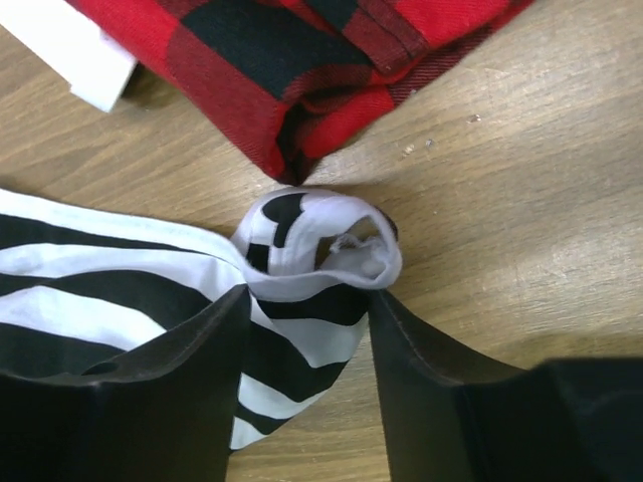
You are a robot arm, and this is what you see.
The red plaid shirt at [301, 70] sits 10.3 centimetres from the camera.
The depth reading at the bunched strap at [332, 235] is 13.8 centimetres.
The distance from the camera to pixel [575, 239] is 13.8 centimetres.
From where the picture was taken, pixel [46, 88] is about 18.0 centimetres away.
